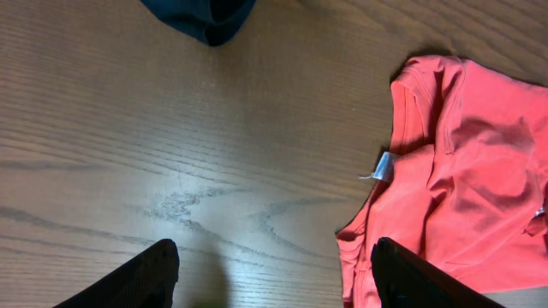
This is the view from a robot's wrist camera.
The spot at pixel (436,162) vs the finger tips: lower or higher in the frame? higher
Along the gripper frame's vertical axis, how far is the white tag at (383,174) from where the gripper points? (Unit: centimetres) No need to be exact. 8 down
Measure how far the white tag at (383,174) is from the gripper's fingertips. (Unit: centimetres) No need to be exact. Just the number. 25
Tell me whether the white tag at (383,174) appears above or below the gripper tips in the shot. above
